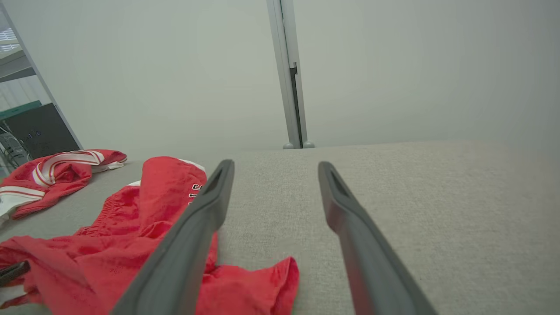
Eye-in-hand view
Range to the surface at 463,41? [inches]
20
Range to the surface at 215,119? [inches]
29
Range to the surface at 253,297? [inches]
7
